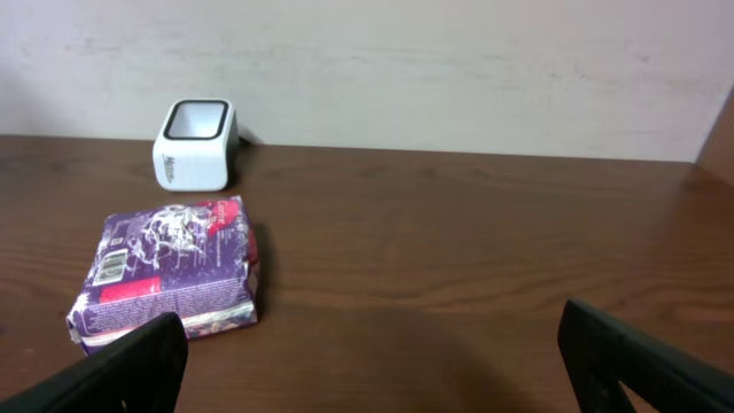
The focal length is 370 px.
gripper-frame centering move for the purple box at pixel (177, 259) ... Left 14.0 cm, then down 8.0 cm.
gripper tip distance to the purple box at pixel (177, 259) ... 22.8 cm.
